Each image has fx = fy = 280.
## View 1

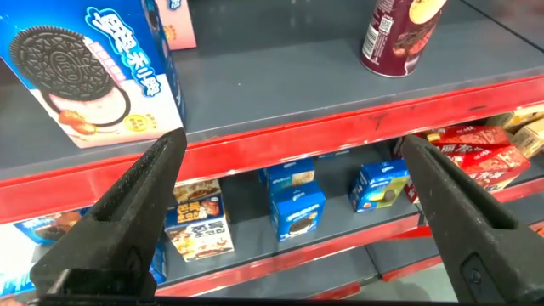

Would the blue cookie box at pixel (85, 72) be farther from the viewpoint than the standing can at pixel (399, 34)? No
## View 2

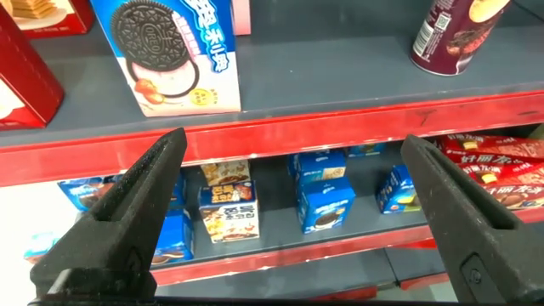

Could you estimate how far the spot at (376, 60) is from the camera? Approx. 0.335 m
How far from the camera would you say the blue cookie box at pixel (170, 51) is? Approx. 0.223 m
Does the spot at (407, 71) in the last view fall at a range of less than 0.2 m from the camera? No
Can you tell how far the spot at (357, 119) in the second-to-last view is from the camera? Approx. 0.298 m
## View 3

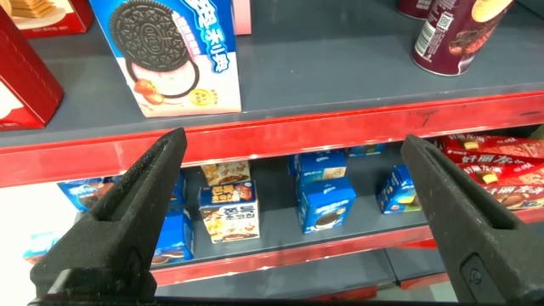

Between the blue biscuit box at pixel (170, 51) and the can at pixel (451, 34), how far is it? Approx. 0.280 m
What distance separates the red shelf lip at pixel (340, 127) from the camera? Approx. 0.297 m
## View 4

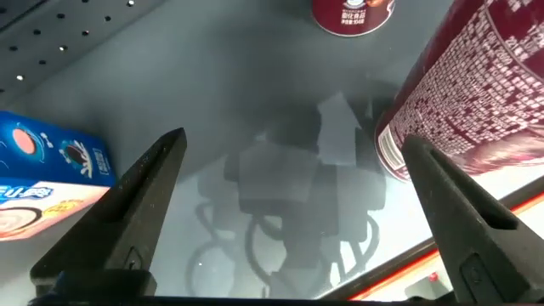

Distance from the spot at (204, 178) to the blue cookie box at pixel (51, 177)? Approx. 0.095 m
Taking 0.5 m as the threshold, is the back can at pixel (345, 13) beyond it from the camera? No
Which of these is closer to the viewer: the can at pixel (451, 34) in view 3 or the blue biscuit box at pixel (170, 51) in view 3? The blue biscuit box
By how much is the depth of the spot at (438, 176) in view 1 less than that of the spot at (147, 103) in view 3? 0.161 m
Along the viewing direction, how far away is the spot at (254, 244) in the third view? Approx. 0.619 m
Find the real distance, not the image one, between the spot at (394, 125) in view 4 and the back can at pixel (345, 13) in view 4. Approx. 0.095 m
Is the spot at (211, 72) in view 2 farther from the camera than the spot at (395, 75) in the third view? No
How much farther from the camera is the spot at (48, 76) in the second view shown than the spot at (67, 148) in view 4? 0.070 m
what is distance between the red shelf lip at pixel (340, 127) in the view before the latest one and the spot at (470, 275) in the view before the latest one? Approx. 0.226 m
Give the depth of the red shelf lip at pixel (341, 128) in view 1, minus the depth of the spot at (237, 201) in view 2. -0.214 m
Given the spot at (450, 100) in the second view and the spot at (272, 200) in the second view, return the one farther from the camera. The spot at (272, 200) in the second view
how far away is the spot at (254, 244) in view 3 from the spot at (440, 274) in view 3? Approx. 0.770 m
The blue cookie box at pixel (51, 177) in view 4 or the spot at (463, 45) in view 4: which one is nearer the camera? The spot at (463, 45) in view 4
